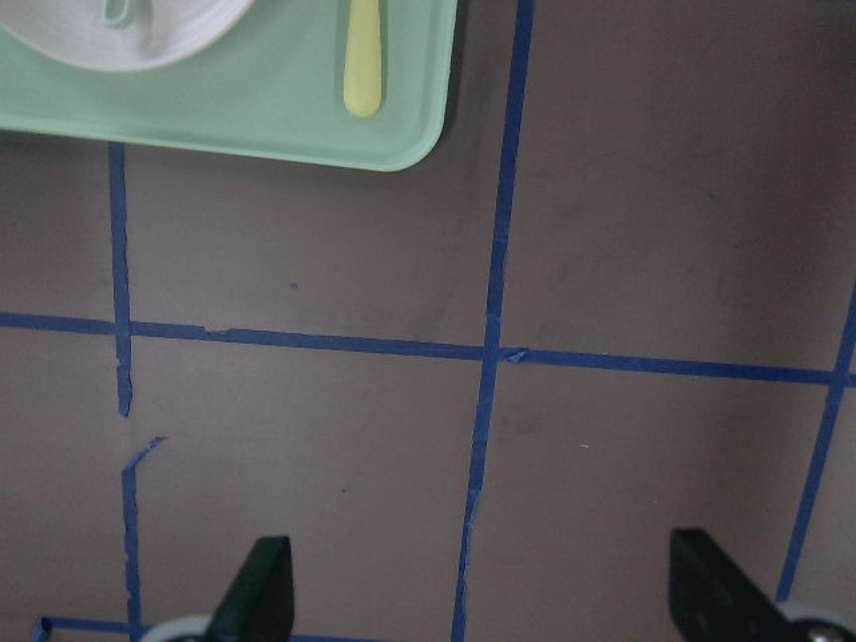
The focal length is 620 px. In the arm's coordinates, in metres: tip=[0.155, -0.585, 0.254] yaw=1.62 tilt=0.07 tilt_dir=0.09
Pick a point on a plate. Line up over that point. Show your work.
Plate: pixel (67, 30)
Spot straight below the gripper: (450, 343)
Error right in the picture ~ -0.214 m
Error up in the picture ~ 0.194 m
Picture right, in the arm's axes = (cos(yaw), sin(yaw)) = (cos(1.62), sin(1.62)) = (-0.049, 0.999)
Picture up, in the arm's axes = (-sin(yaw), cos(yaw)) = (-0.999, -0.049)
Move = error right * picture right + error up * picture up = -0.214 * (-0.049, 0.999) + 0.194 * (-0.999, -0.049) = (-0.183, -0.223) m
New position = tip + move = (0.155, -0.585) + (-0.183, -0.223) = (-0.028, -0.808) m
Distance to move = sqrt((-0.183)**2 + (-0.223)**2) = 0.288 m
Lined up before the move (within 0.02 m)? 0.288 >= 0.02, so no
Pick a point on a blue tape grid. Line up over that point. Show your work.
Blue tape grid: pixel (123, 328)
Spot straight below the gripper: (450, 343)
Error right in the picture ~ -0.213 m
Error up in the picture ~ 0.017 m
Picture right, in the arm's axes = (cos(yaw), sin(yaw)) = (cos(1.62), sin(1.62)) = (-0.049, 0.999)
Picture up, in the arm's axes = (-sin(yaw), cos(yaw)) = (-0.999, -0.049)
Move = error right * picture right + error up * picture up = -0.213 * (-0.049, 0.999) + 0.017 * (-0.999, -0.049) = (-0.007, -0.214) m
New position = tip + move = (0.155, -0.585) + (-0.007, -0.214) = (0.148, -0.799) m
Distance to move = sqrt((-0.007)**2 + (-0.214)**2) = 0.214 m
Lined up before the move (within 0.02 m)? 0.214 >= 0.02, so no
